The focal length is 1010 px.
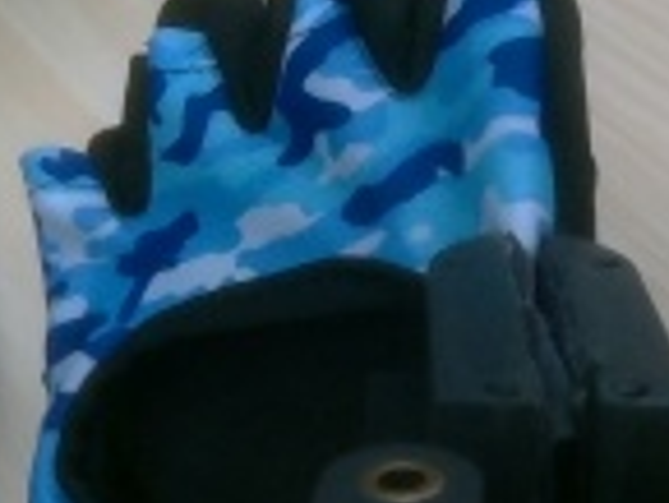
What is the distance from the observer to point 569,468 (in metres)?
0.079

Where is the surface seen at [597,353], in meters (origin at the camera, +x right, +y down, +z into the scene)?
(0.022, 0.008, 0.081)

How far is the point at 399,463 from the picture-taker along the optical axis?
0.234ft

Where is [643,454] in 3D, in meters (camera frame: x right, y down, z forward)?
(0.023, 0.015, 0.074)

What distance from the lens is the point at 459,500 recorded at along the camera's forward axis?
0.221 feet

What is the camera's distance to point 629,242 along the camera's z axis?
24.1 centimetres

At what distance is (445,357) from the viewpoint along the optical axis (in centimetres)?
8.2

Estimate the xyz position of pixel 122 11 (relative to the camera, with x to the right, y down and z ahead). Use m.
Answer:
(-0.060, -0.068, 0.292)

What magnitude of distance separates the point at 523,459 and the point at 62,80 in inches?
8.99

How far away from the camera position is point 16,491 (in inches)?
8.36

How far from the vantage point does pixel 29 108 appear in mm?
273

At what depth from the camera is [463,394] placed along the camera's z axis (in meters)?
0.076

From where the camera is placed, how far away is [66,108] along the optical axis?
0.893 ft
